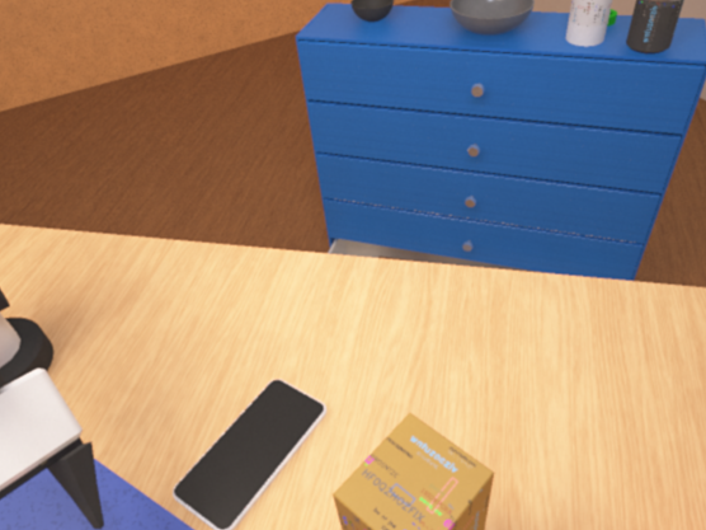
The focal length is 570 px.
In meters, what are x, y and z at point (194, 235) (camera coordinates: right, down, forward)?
(-0.569, -0.105, 2.074)

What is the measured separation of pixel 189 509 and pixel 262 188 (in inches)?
71.42

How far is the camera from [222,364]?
64.9 centimetres

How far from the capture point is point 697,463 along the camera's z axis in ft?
1.683

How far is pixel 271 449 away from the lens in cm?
55.6

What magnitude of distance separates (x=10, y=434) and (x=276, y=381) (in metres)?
0.272

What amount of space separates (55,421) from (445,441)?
27.5 cm

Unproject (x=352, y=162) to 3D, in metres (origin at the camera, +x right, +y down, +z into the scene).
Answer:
(-0.002, -0.272, 1.526)

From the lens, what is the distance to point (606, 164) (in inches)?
50.61

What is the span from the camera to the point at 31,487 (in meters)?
0.557

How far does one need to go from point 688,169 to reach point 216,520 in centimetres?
215.9

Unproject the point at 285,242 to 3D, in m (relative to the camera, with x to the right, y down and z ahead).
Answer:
(-0.237, -0.079, 2.002)

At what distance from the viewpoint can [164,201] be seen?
2245mm

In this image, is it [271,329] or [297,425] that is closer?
[297,425]

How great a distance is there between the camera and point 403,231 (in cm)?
163.4

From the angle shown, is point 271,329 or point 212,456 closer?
point 212,456

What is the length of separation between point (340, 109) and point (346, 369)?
0.943m

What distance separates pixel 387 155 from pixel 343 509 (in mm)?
1210

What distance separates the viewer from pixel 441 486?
340 millimetres

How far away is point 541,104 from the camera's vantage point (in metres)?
1.244
